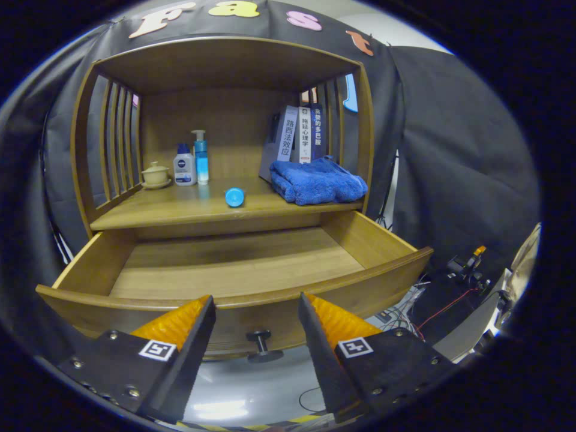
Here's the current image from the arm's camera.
**Give me the depth of the countertop at column 170, row 210. Reply in plain English.**
The countertop at column 170, row 210 appears at a camera distance of 11.7 inches.

**What's the depth of the wooden drawer at column 242, row 267 in this frame? Reply in plain English.**
The distance from the camera to the wooden drawer at column 242, row 267 is 13.4 inches.

**Need depth of the spot at pixel column 225, row 300 from the camera. Reply in plain English.**
Judging by eye, the spot at pixel column 225, row 300 is 5.2 inches from the camera.

